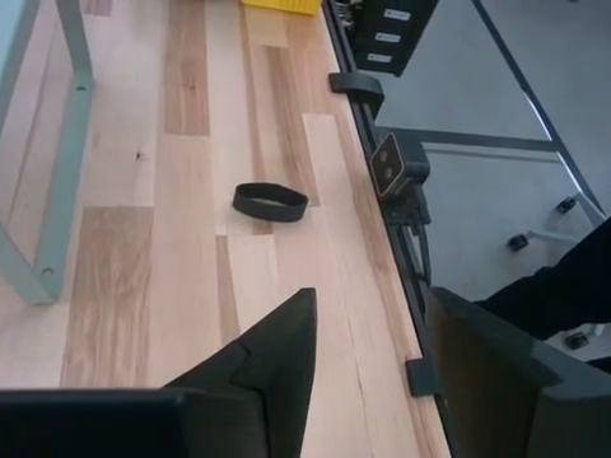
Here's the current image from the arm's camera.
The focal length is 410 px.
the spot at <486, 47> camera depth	7.6 feet.
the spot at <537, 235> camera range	4.9 feet.
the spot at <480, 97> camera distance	6.7 feet.
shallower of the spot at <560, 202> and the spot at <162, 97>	The spot at <162, 97>.
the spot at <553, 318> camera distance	2.7 feet.
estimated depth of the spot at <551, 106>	7.1 feet.
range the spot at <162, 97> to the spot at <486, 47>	8.1 feet.
